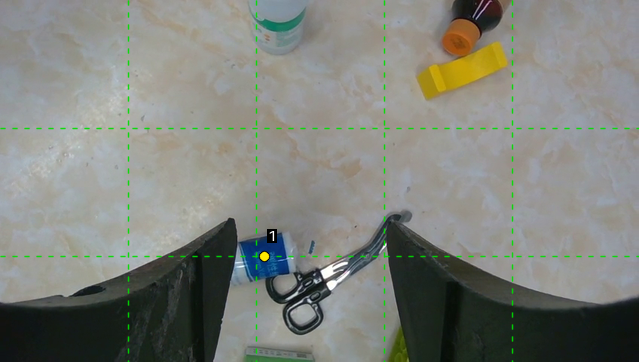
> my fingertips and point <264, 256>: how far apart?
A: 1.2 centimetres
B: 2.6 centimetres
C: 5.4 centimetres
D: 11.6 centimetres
D
